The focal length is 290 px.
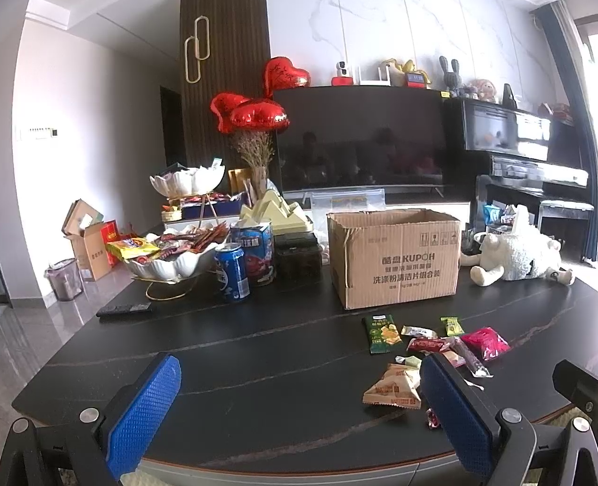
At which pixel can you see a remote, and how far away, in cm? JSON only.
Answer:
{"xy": [125, 310], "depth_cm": 54.8}

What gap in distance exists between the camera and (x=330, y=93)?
5.631 feet

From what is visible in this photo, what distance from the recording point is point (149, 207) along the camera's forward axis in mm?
3224

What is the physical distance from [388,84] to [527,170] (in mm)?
1096

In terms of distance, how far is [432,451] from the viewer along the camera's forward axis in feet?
0.71

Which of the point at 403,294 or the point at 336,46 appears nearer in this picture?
the point at 403,294

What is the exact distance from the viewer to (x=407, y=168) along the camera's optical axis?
188.4 cm

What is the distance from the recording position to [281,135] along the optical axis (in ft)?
5.98

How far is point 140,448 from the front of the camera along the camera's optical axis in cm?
6.4

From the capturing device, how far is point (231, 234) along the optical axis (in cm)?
62.4

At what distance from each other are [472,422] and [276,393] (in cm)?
31.0

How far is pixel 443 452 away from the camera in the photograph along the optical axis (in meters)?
0.21

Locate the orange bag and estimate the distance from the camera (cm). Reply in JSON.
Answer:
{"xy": [393, 388], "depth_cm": 28.1}

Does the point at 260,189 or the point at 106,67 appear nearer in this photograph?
the point at 260,189

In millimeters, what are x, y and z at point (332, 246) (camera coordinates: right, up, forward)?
(66, -6, 566)

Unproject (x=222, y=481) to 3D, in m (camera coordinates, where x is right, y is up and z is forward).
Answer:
(-0.083, -0.249, 0.222)

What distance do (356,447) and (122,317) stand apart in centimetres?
54.4

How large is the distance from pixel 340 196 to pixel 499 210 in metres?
0.52
